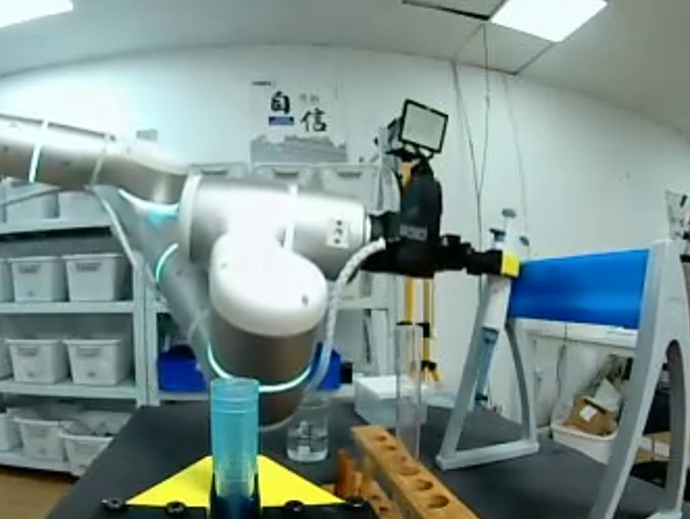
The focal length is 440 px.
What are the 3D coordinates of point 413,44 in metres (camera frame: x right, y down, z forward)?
(0.542, -1.467, 2.770)

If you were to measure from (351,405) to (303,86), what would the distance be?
2312 mm

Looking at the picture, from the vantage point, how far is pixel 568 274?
0.419 m

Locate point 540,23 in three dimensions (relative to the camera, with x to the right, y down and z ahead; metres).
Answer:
(1.334, -1.486, 2.322)

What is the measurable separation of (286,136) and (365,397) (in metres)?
2.156

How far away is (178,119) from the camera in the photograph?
2.488m

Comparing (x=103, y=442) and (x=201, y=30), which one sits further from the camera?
(x=201, y=30)

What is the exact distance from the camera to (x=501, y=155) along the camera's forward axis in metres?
3.001

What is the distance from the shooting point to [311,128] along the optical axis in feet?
8.775

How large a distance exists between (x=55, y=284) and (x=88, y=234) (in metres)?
0.444

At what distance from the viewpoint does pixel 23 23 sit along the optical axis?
1829 millimetres

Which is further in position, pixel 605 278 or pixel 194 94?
pixel 194 94

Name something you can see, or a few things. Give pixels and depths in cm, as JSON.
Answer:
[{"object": "test tube", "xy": [232, 436], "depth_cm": 9.1}]

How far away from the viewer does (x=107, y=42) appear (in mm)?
2295

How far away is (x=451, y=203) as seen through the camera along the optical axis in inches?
112.23

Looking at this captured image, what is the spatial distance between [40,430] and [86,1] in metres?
2.361

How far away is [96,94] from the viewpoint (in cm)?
238.4

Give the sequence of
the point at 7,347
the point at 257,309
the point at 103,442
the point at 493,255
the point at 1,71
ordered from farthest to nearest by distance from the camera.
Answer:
the point at 1,71
the point at 7,347
the point at 103,442
the point at 493,255
the point at 257,309
